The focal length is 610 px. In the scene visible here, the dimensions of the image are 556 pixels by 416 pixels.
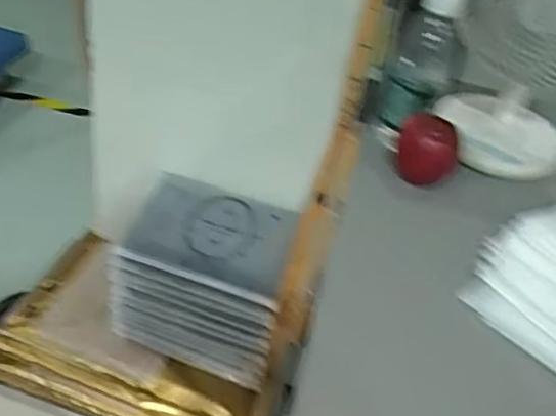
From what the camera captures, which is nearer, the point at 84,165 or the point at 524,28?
the point at 524,28

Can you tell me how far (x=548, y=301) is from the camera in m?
0.51

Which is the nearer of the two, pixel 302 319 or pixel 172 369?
pixel 302 319

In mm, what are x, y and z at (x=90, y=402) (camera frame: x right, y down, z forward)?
(-233, 239, 778)

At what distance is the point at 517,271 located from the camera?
0.53 m

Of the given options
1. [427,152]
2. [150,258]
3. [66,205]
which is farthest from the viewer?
[66,205]

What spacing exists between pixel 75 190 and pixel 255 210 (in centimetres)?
87.6

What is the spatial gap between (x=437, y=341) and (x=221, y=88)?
0.57 metres

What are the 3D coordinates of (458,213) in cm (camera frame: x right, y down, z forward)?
(18.1, 0.4, 62.2)

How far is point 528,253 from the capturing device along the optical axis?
1.793 ft

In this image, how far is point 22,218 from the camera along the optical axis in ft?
4.94

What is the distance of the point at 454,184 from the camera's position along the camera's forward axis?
2.064 feet

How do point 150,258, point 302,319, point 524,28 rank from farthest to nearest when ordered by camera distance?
point 150,258, point 524,28, point 302,319

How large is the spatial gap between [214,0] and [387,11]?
1.189 feet

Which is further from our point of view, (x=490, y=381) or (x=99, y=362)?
(x=99, y=362)

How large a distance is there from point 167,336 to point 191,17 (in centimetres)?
51.1

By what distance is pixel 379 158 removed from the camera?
659 millimetres

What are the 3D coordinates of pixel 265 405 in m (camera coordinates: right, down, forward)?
(-0.012, 0.179, 0.581)

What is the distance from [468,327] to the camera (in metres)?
0.62

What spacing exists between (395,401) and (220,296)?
228 millimetres

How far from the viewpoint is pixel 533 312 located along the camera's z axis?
0.50m

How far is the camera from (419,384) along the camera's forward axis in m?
0.65

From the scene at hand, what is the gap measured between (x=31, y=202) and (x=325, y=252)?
117.4 cm
